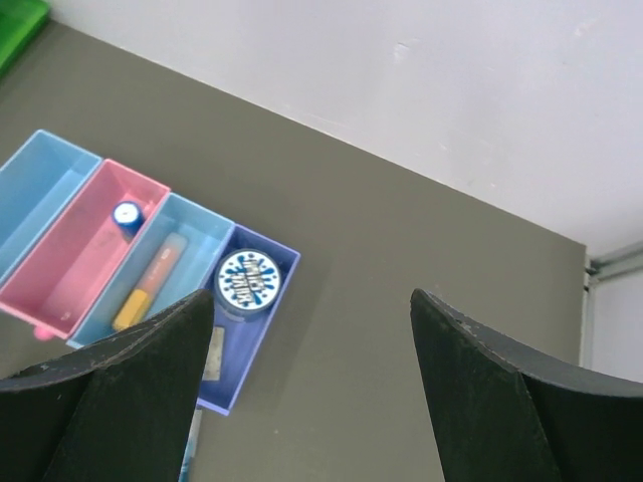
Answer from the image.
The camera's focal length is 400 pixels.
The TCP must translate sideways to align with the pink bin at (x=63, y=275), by 10.6in left.
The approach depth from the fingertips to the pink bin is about 6.3in.
